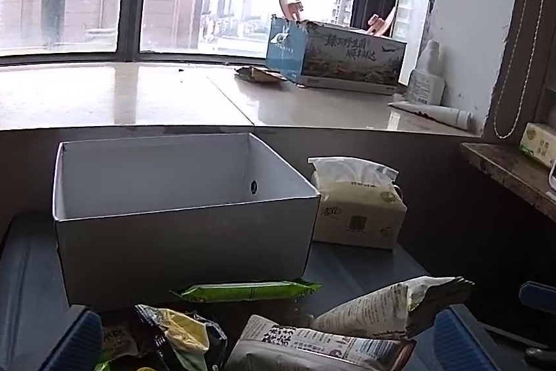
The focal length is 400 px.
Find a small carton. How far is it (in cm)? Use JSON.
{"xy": [309, 53], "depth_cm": 91.5}
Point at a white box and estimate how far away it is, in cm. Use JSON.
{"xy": [153, 218], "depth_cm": 37.3}
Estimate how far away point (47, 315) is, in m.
0.370
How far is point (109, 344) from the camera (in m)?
0.339
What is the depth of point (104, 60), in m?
0.977
